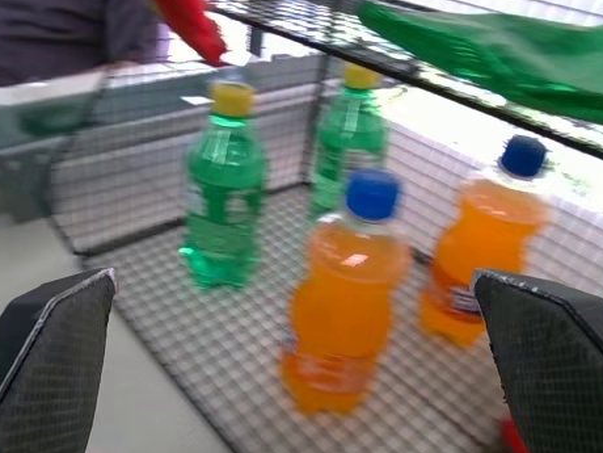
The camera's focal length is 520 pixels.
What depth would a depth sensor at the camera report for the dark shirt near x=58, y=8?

107.1 cm

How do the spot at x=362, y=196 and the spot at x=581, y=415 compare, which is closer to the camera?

the spot at x=581, y=415

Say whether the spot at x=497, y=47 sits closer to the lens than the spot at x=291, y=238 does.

yes

